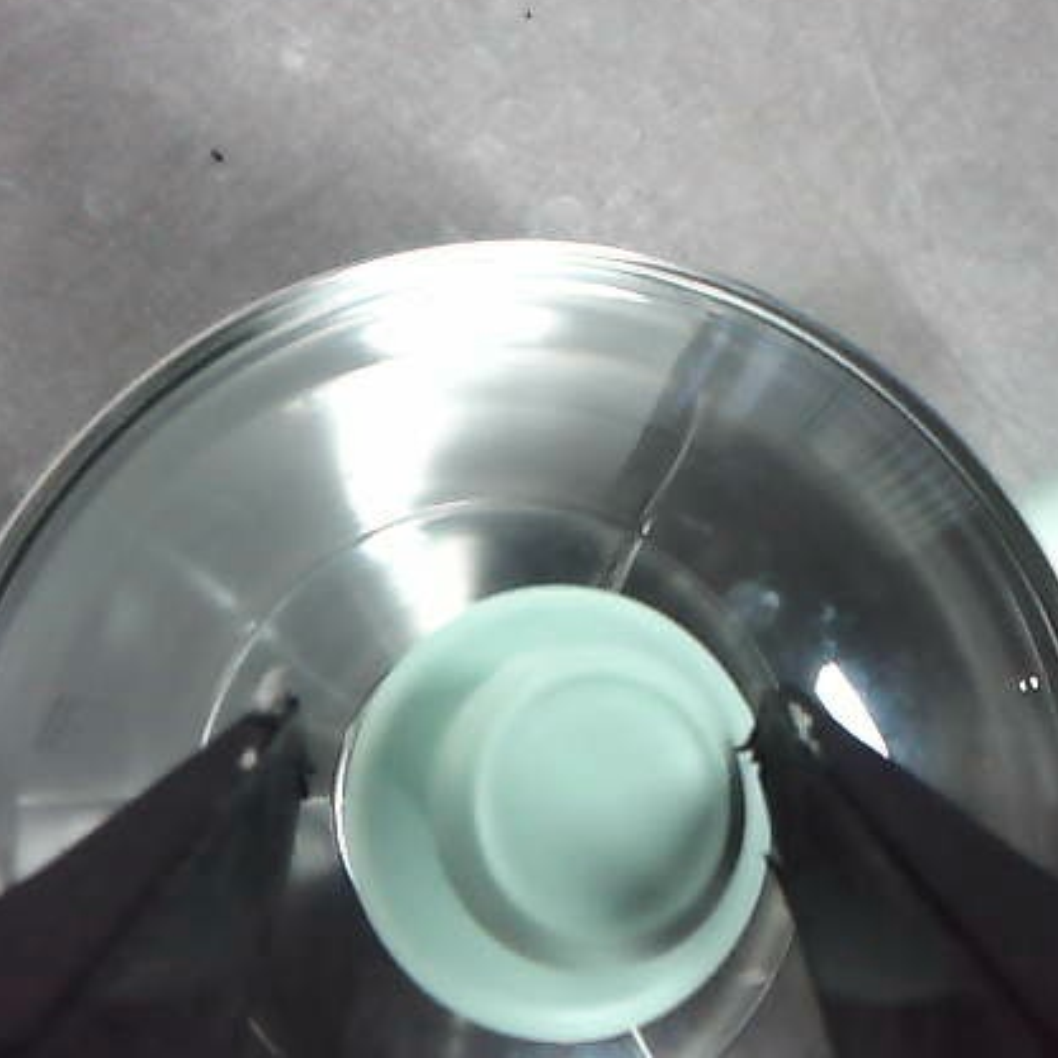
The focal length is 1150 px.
Jaw opening for the lid knob? -> 4.8 centimetres
What's the depth of the lid knob in this frame? -> 11.0 centimetres
